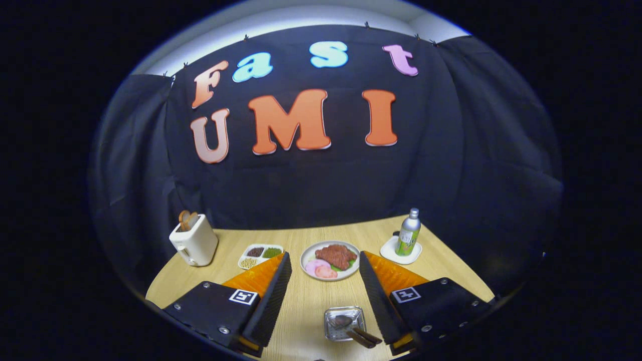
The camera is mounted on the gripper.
the white coaster z-depth ... 0.51 metres.
counter position in the image ... 305,300
